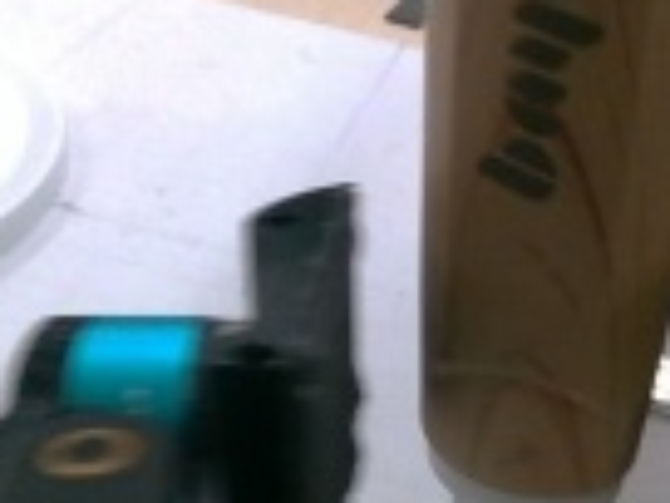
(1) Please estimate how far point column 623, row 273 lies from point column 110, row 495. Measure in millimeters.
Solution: The distance is about 45 mm.
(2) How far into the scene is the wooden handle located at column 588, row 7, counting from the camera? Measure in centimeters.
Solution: 8 cm.
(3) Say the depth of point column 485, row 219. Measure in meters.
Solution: Point column 485, row 219 sits about 0.09 m away.
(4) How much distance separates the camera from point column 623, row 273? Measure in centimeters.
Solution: 9 cm, roughly.
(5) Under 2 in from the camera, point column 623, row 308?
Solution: No
